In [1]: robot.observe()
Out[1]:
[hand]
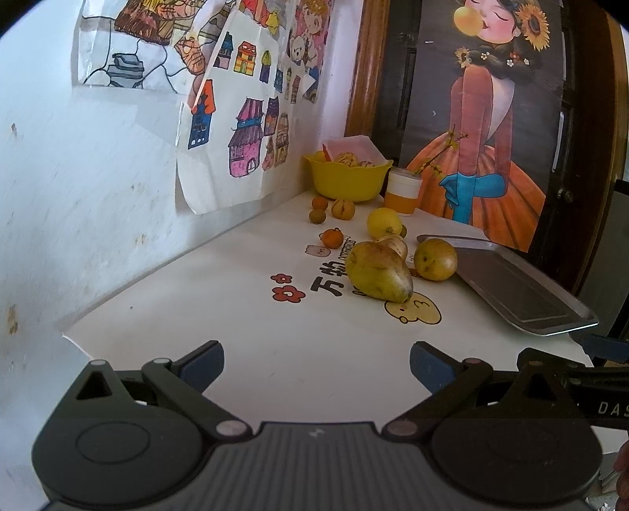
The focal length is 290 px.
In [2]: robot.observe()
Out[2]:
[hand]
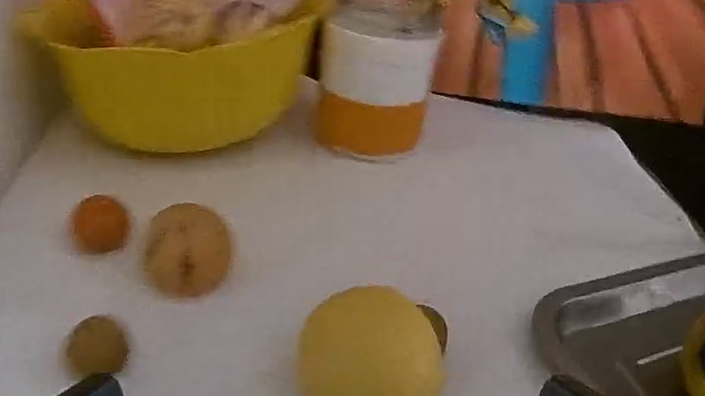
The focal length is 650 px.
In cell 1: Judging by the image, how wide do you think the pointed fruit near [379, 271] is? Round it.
0.07 meters
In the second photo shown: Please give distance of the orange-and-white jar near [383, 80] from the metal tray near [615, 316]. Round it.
0.21 meters
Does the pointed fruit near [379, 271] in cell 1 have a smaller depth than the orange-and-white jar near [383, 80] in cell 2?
Yes
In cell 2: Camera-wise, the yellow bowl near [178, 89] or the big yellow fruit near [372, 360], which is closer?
The big yellow fruit
